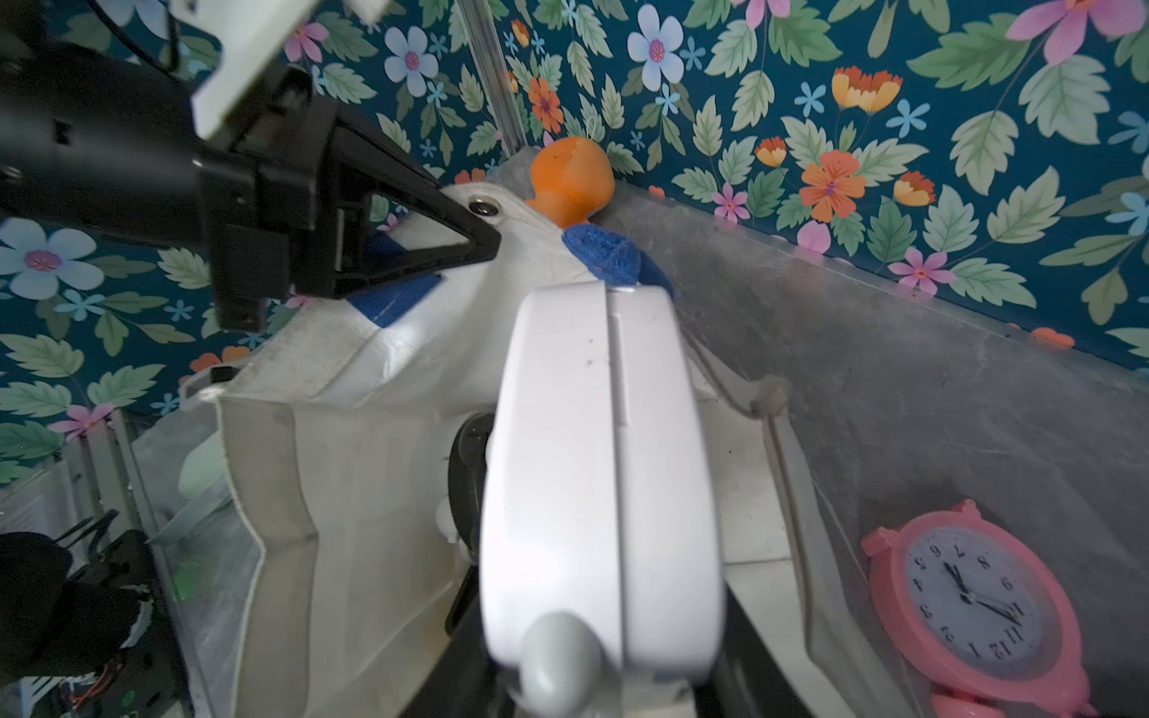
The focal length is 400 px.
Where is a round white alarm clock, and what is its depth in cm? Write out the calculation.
Position in the image: (597, 465)
Edge pixels: (483, 507), (711, 486)
Span in the image = sqrt((711 - 483)**2 + (507 - 486)**2) = 229 px
Physical span ~ 3.9 cm
Distance from the camera = focal length * physical span / span in the image = 400 * 3.9 / 229 = 6.8 cm
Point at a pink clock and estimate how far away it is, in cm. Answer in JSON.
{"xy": [970, 597], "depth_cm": 27.6}
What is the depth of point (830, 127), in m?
0.425
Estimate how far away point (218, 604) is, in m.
0.391
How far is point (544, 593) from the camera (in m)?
0.062
